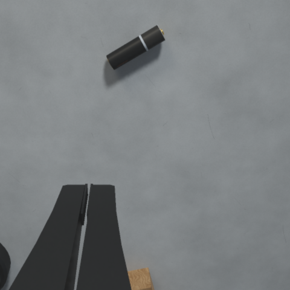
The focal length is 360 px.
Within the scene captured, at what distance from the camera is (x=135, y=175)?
37.4 cm

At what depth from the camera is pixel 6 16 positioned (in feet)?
0.950

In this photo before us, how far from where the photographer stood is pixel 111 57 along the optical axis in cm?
30.3

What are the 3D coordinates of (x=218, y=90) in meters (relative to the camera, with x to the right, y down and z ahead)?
(0.067, -0.051, 0.340)

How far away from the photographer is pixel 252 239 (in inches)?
16.90

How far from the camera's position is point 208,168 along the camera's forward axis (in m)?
0.379

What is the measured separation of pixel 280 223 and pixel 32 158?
0.929 feet

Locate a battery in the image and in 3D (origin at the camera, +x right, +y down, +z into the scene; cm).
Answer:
(136, 47), at (-0.8, -8.1, 30.0)

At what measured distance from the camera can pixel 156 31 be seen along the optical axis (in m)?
0.297

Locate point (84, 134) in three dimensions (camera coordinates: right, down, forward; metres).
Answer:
(-0.059, -0.010, 0.346)

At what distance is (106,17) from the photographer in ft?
0.982

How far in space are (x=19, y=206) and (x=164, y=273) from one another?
194 millimetres

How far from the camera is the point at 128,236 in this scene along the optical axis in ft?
1.347
